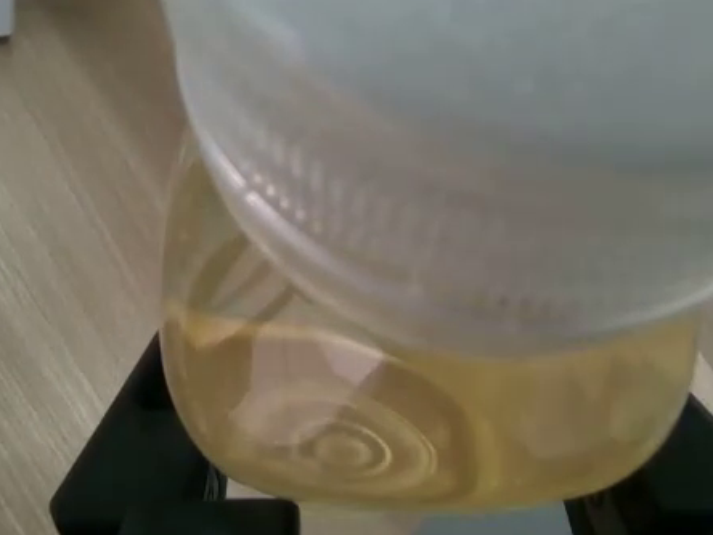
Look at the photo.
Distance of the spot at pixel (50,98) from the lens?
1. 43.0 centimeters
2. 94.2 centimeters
1
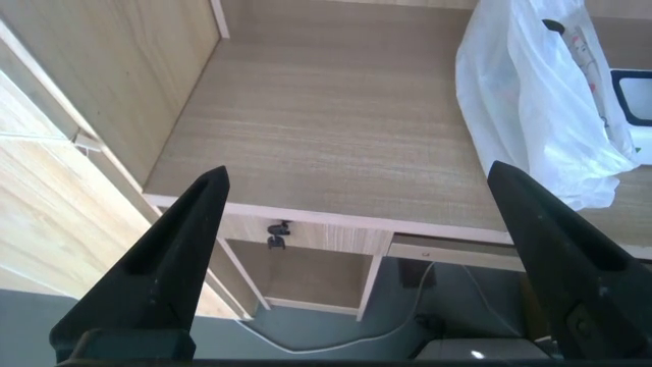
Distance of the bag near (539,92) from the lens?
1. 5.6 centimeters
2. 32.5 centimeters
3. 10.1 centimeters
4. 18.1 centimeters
2
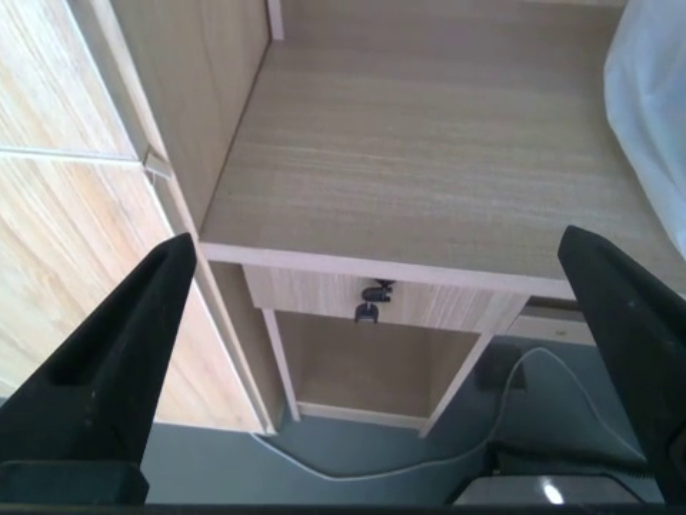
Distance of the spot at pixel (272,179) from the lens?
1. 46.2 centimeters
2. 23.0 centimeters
1
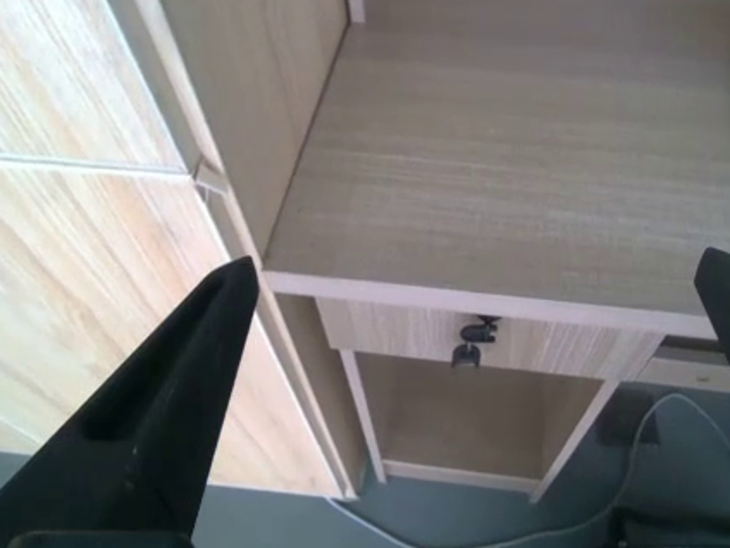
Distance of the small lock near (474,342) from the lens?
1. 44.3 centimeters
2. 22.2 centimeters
1
